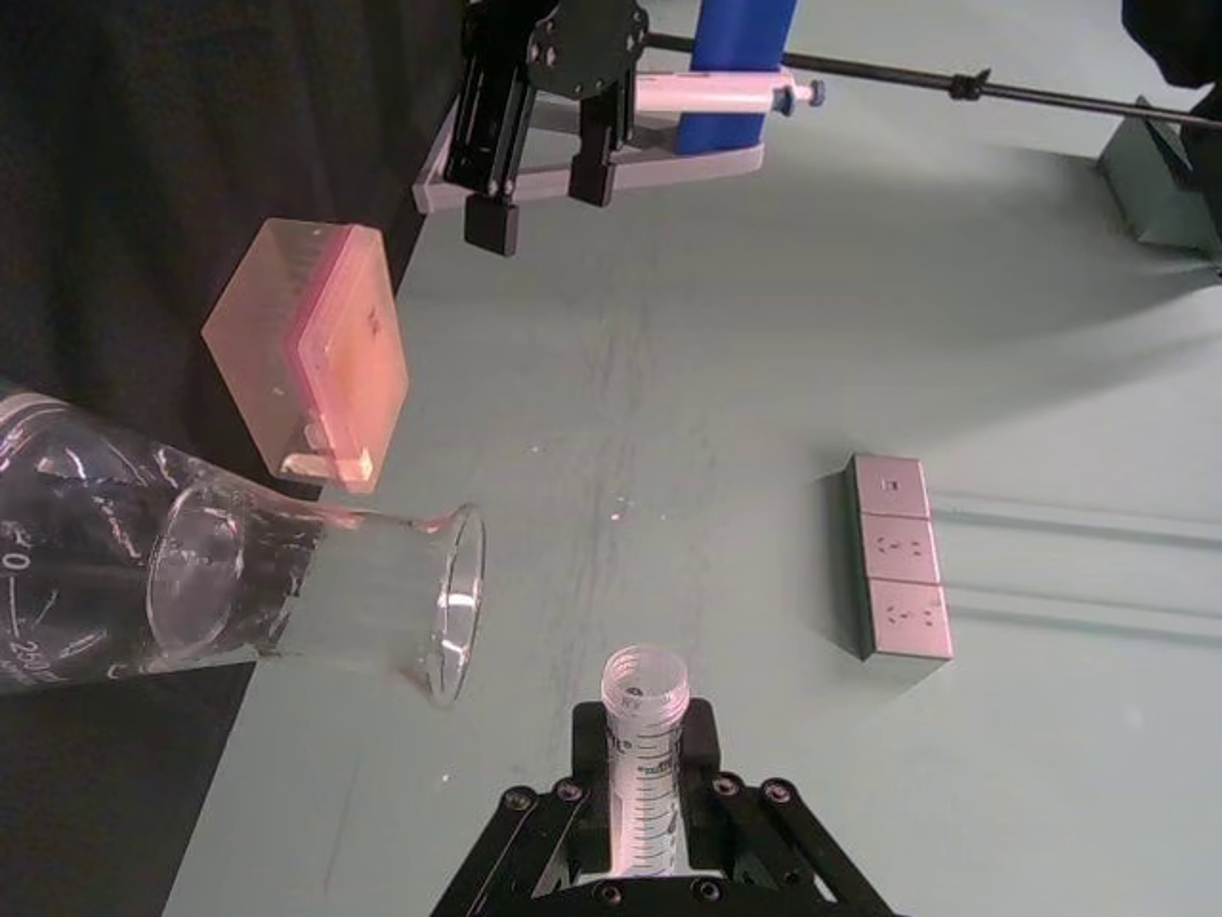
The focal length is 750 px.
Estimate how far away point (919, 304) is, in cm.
110.6
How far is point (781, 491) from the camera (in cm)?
90.9
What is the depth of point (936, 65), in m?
1.52
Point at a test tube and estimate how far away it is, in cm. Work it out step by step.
Pixel: (646, 765)
Edges: (608, 760), (678, 760)
Apparent size = 678 - 608 = 70 px
Actual size: about 1.4 cm
Depth = focal length * actual size / apparent size = 750 * 1.4 / 70 = 15.0 cm
